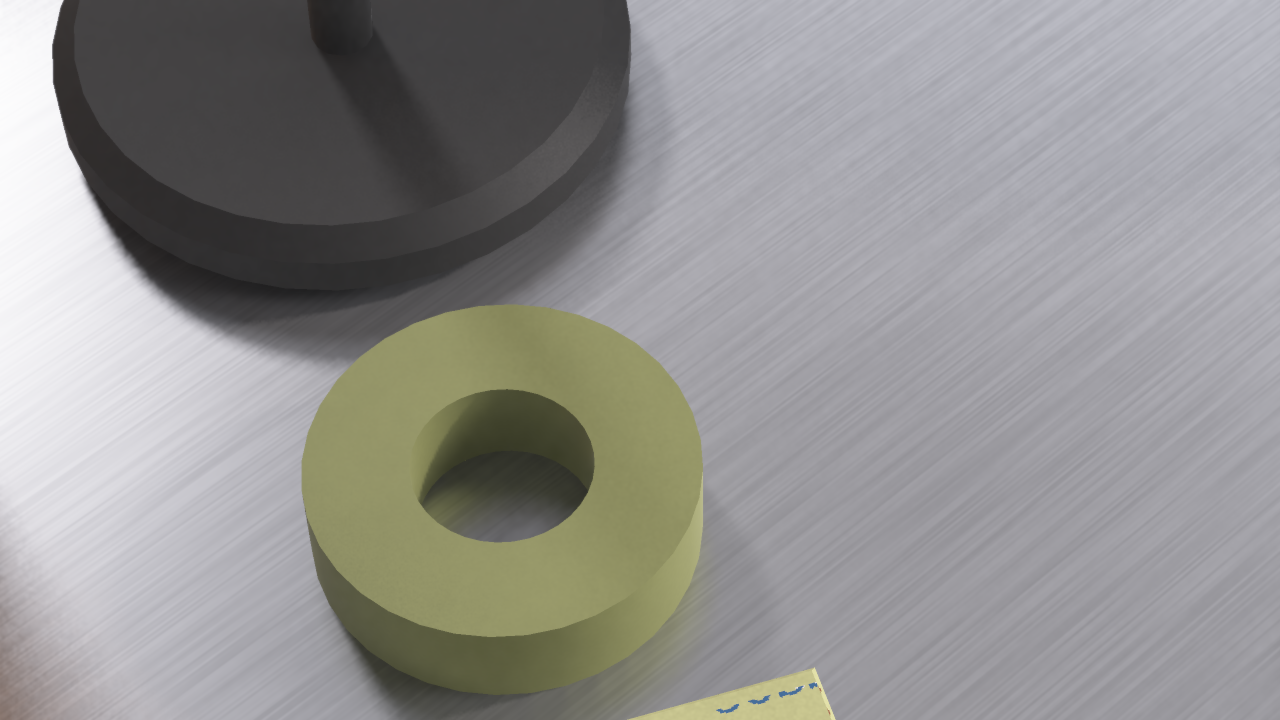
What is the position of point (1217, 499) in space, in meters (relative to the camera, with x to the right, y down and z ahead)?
(0.103, 0.025, 0.571)

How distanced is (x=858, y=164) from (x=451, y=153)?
0.08m

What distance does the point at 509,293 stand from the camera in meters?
0.60

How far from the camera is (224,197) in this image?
59.2 centimetres

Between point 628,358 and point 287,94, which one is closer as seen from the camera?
point 628,358

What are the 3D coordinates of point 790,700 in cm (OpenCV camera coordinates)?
(2.4, 5.4, 50.6)

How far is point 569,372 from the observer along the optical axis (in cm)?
56.6

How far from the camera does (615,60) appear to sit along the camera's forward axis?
24.18 inches

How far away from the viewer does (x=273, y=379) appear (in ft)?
1.93

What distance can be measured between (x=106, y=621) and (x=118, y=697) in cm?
1.6

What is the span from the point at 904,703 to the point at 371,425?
10.4cm

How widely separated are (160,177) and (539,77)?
7.4 centimetres

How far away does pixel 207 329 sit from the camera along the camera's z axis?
23.48 inches

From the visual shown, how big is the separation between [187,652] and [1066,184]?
0.623 feet

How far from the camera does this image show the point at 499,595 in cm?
53.9

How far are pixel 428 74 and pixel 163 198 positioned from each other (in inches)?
2.19

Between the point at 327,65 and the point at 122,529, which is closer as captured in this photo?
the point at 122,529

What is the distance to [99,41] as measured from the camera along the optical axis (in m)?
0.61

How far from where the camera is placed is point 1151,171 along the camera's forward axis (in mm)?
616

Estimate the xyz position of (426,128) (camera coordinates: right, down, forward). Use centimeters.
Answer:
(-4.0, -4.3, 60.1)

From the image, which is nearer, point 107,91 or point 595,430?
point 595,430
